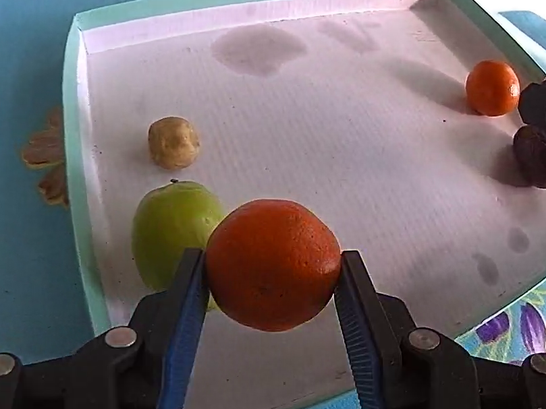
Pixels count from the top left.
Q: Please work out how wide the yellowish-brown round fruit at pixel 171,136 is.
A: It measures about 2.4 cm.
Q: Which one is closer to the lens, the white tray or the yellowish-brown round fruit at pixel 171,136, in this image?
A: Looks like the yellowish-brown round fruit.
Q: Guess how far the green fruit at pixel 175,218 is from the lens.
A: 14.1 cm or so.
